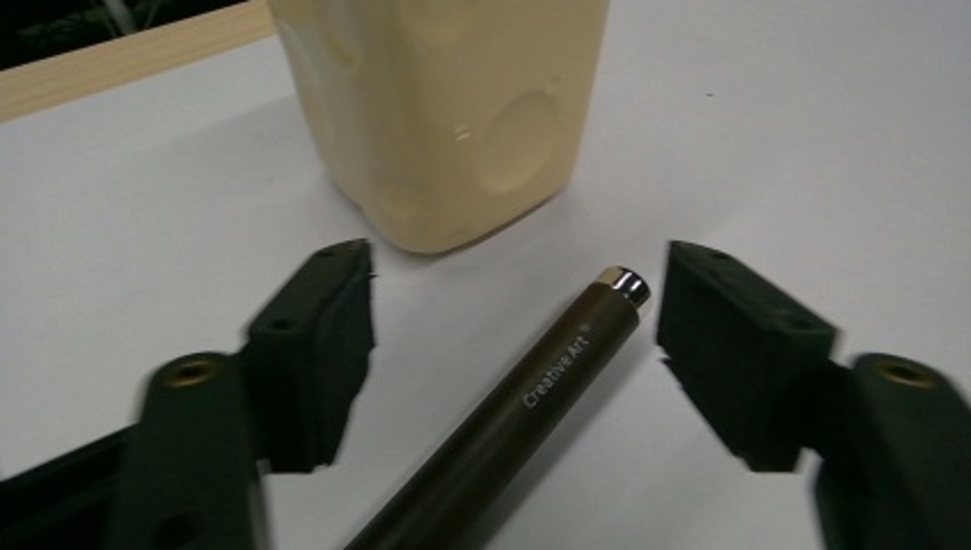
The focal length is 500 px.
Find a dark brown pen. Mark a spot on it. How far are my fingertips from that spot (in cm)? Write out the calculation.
Where the fingertips would meet: pixel (528, 308), depth ≈ 11.4 cm
Dark brown pen: pixel (514, 406), depth ≈ 12.5 cm
Forward = object depth − fingertip depth = 12.5 − 11.4 = 1.1 cm
Right of the fingertips ≈ -0.2 cm
Down from the fingertips ≈ 2.5 cm
Total distance = √(forward² + right² + down²) = √(1.1² + (-0.2)² + 2.5²) = 2.7 cm
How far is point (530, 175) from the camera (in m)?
0.166
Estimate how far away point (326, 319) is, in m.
0.076
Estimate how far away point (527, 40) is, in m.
0.125
